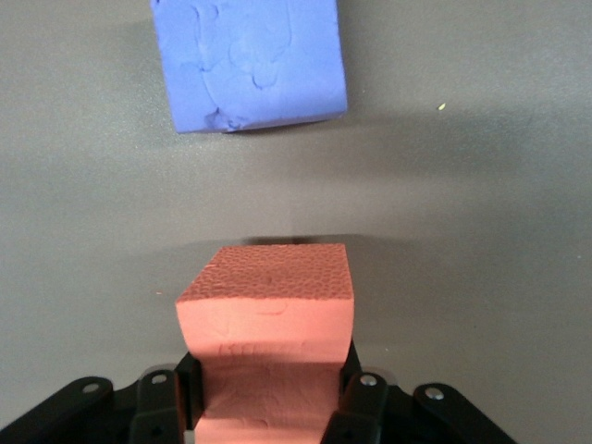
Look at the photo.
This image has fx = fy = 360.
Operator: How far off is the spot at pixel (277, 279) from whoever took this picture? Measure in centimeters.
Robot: 13.8
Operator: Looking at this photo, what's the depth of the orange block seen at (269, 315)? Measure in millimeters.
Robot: 124
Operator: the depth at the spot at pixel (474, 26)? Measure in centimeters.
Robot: 16.5
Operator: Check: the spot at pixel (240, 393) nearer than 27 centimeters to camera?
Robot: Yes.
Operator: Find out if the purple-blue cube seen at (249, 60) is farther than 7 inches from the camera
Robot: No.
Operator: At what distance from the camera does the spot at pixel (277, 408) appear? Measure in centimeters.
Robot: 13.4
